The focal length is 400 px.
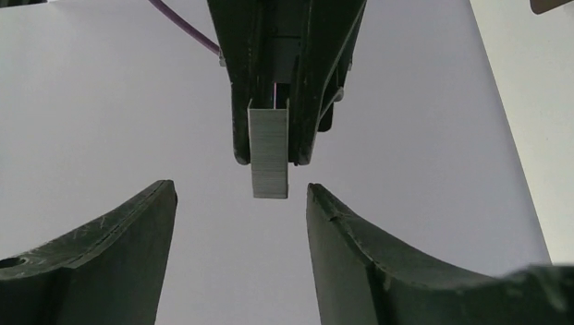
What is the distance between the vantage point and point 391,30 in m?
0.78

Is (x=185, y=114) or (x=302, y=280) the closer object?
(x=302, y=280)

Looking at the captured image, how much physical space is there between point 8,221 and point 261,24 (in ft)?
2.57

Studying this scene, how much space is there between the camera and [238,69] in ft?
0.47

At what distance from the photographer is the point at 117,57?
0.81 m

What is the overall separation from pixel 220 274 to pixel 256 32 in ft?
1.90

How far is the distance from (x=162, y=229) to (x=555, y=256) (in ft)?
2.20

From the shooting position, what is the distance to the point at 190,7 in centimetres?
83.3

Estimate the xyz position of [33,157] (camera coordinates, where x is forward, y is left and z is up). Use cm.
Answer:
(75.5, 50.6, 1.0)

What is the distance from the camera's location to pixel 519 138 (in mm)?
677

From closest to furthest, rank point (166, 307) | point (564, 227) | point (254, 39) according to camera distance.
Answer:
point (254, 39) → point (564, 227) → point (166, 307)

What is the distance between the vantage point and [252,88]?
0.14 metres

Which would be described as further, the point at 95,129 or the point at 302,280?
the point at 95,129

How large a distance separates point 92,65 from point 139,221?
0.83 m

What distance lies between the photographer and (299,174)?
0.71 metres

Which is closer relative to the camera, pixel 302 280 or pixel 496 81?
pixel 302 280

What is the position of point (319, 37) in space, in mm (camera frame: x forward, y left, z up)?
(148, -12, 46)

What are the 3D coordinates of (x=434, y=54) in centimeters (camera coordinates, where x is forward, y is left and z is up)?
(76.2, -27.5, 20.4)

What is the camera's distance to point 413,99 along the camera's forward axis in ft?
2.42

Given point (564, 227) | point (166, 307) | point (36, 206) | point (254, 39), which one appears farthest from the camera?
point (36, 206)

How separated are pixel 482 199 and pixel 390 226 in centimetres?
16.0

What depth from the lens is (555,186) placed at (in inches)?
23.48

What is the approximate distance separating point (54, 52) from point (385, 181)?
0.74m
